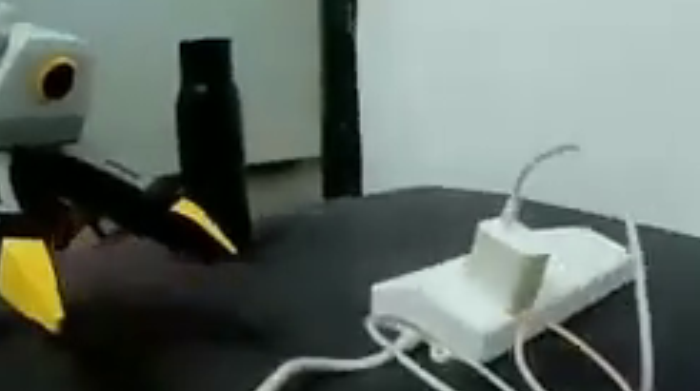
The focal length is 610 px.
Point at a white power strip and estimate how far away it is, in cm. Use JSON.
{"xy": [527, 281], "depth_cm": 36.4}
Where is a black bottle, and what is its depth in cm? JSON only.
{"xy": [210, 121], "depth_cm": 54.4}
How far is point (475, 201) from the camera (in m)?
0.823
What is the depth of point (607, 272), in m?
0.449
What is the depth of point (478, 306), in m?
0.377
